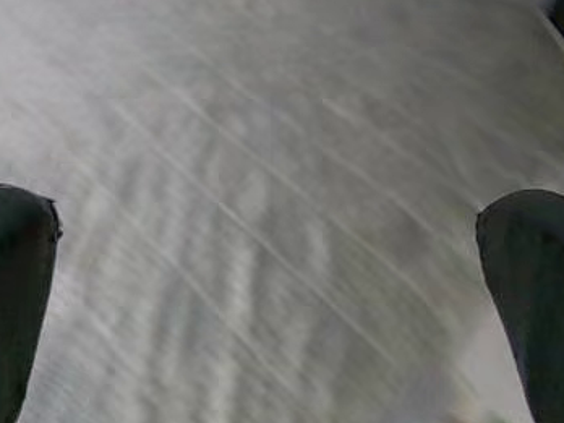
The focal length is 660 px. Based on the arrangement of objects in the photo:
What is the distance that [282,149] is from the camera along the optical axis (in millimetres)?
781

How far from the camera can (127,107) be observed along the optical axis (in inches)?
30.50

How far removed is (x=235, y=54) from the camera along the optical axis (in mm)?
932

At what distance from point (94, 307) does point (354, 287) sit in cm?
24.2

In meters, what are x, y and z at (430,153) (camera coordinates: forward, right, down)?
(0.848, 0.184, -0.074)

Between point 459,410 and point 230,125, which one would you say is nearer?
point 459,410

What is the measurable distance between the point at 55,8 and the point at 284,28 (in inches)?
13.84

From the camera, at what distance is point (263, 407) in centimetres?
51.2

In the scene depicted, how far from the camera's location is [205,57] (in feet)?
2.984

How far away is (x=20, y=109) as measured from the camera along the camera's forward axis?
28.54 inches

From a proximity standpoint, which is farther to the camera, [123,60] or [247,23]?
[247,23]

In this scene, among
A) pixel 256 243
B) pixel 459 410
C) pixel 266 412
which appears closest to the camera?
pixel 459 410

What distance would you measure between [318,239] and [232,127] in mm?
199

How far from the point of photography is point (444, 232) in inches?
28.92

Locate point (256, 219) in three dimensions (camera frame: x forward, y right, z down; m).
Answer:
(0.676, -0.027, 0.008)

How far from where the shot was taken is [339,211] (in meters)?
0.718

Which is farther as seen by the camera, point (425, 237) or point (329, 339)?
point (425, 237)

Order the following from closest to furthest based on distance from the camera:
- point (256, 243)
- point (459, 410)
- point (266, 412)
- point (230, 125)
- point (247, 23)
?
1. point (459, 410)
2. point (266, 412)
3. point (256, 243)
4. point (230, 125)
5. point (247, 23)

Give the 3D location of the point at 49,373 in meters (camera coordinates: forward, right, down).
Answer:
(0.485, -0.174, 0.121)

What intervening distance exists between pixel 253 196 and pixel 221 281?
5.18 inches

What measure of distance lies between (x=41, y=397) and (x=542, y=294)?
1.475 ft

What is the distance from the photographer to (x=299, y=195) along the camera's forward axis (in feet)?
2.373

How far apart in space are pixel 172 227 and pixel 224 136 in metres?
0.176
